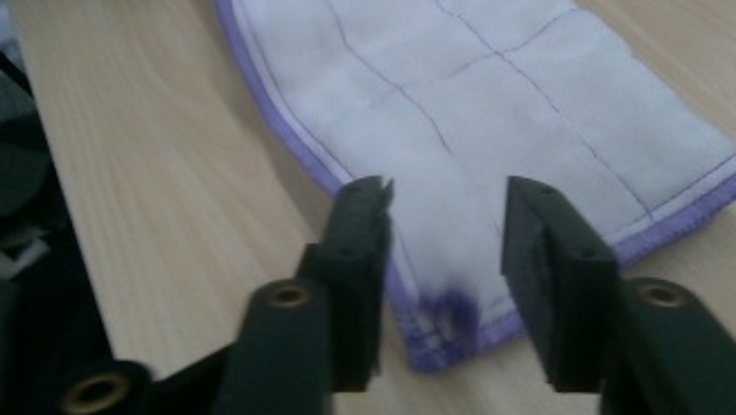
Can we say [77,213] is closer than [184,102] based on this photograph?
Yes

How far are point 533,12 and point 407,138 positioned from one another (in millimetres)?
84

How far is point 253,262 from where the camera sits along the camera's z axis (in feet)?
0.548

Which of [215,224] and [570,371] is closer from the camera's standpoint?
[570,371]

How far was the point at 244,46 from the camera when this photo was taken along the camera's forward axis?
19.9cm

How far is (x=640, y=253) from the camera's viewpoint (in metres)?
0.148

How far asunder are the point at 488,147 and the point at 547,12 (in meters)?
0.072

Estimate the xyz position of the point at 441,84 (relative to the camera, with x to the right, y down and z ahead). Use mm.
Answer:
(28, -47, 183)

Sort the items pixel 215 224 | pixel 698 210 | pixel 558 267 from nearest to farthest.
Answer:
pixel 558 267
pixel 698 210
pixel 215 224

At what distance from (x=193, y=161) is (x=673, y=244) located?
0.568 feet

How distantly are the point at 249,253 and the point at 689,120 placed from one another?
0.157 m

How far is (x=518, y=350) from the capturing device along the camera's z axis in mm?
139

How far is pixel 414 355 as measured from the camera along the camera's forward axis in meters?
0.141

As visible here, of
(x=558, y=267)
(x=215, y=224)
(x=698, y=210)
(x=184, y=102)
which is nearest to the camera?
(x=558, y=267)

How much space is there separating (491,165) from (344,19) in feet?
0.299

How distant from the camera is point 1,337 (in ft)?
0.814

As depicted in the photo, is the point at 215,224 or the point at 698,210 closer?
the point at 698,210

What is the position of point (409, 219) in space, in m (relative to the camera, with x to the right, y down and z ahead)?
(0.013, 0.004, 0.150)

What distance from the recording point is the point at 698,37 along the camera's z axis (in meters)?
0.200

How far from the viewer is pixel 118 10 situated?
24.2 centimetres

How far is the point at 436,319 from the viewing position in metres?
0.131

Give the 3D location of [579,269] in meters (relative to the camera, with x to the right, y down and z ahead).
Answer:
(0.031, 0.009, 0.071)

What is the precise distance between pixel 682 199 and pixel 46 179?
1.071ft
